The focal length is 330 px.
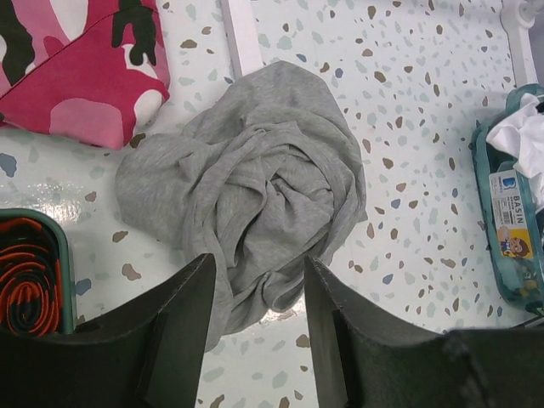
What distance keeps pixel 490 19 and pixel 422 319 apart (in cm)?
56.0

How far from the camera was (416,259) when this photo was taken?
453 mm

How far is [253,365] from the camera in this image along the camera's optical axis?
34.6cm

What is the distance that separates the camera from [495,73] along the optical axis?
588mm

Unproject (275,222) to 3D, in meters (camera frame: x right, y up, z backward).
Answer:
(-0.001, -0.014, -0.300)

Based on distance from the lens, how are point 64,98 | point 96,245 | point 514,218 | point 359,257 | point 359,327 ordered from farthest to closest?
point 514,218, point 359,257, point 96,245, point 64,98, point 359,327

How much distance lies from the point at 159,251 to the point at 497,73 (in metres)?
0.644

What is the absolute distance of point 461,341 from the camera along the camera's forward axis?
0.107 feet

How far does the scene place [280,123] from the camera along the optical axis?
325 millimetres

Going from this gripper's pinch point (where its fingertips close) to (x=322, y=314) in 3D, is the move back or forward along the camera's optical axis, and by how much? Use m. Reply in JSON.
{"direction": "back", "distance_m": 0.057}

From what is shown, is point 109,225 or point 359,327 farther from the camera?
point 109,225

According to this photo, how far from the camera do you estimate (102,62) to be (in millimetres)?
289

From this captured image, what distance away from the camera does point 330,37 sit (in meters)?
0.447

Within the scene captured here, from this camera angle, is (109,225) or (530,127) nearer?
(109,225)

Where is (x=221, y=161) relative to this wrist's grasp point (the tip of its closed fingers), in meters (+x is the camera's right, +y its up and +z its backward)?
(-0.038, 0.062, -0.128)

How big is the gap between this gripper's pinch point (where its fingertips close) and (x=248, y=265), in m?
0.179

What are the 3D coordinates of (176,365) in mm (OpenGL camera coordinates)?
(-27, -42, -87)

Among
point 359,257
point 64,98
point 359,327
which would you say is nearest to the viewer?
point 359,327

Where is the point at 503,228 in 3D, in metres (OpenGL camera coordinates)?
(0.331, -0.031, -0.480)

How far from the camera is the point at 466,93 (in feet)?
1.795

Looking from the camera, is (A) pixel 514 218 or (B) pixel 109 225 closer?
(B) pixel 109 225

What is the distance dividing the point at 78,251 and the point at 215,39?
0.884 ft

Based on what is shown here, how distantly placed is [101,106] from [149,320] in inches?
10.07

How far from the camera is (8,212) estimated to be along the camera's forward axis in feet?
0.694

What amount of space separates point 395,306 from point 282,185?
234 mm

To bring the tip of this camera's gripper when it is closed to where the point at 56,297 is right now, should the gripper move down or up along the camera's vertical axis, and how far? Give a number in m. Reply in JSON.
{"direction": "down", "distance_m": 0.042}

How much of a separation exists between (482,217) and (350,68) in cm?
31.1
